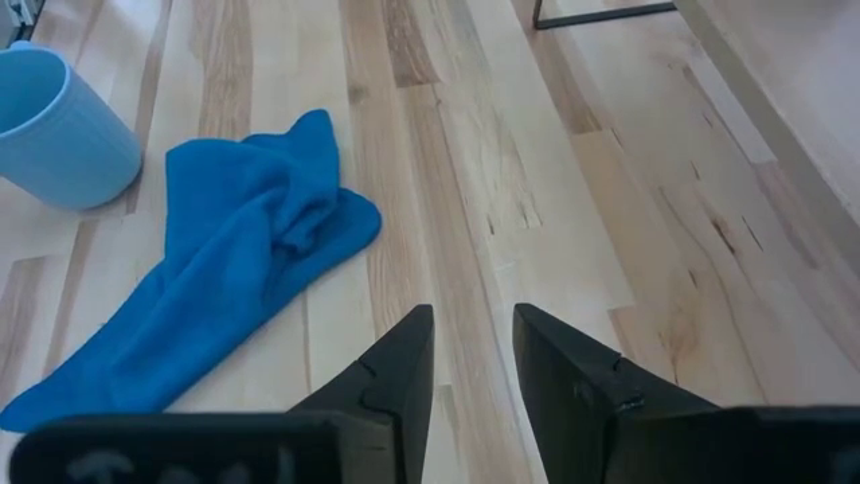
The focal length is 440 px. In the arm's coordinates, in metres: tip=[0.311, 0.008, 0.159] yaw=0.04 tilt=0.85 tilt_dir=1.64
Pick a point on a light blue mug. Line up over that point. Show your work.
Light blue mug: at (70, 147)
Going straight down, the gripper lands at: (457, 413)
Error right in the picture: about -0.262 m
Error up in the picture: about 0.162 m
Picture right, in the arm's axes = (cos(yaw), sin(yaw)) = (cos(0.04), sin(0.04)) = (0.999, 0.040)
Picture up, in the arm's axes = (-sin(yaw), cos(yaw)) = (-0.040, 0.999)
Move = error right * picture right + error up * picture up = -0.262 * (0.999, 0.040) + 0.162 * (-0.040, 0.999) = (-0.268, 0.151) m
Goal = tip + move = (0.311, 0.008) + (-0.268, 0.151) = (0.043, 0.159) m
Length of the move = sqrt((-0.268)^2 + 0.151^2) = 0.308 m
Lined up to begin with (within 0.02 m)? 0.308 >= 0.02, so no
